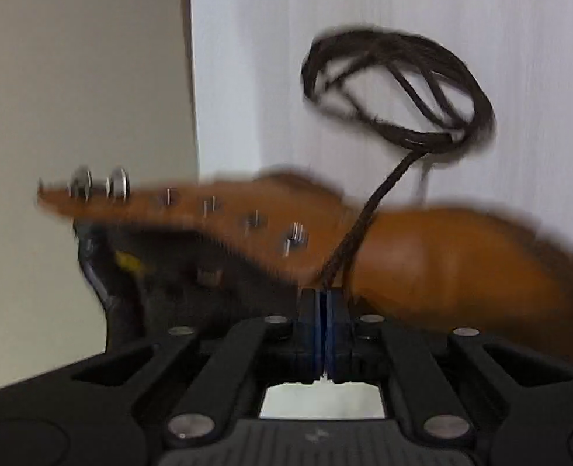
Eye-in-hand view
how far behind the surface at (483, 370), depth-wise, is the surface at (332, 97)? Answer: 0.198 m
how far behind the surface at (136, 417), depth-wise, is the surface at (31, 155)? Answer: 1.366 m
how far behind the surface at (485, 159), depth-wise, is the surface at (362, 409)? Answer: 0.148 m
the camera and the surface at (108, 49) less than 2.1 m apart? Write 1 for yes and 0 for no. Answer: 1
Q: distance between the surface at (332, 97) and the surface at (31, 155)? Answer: 1.550 m
